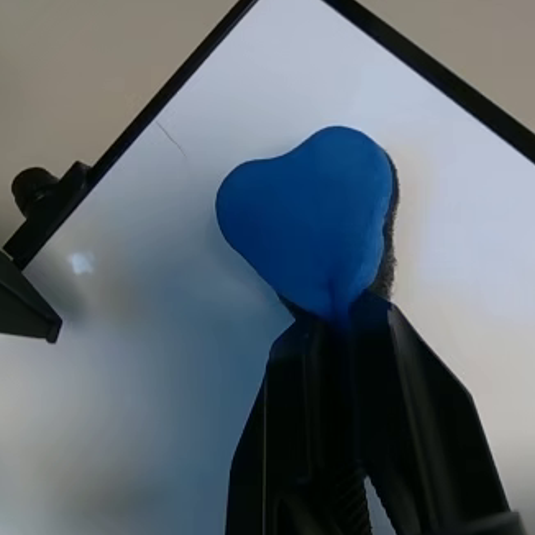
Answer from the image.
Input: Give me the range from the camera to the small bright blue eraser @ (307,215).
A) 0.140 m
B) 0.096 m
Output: A
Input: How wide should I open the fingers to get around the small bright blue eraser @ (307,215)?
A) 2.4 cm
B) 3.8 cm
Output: B
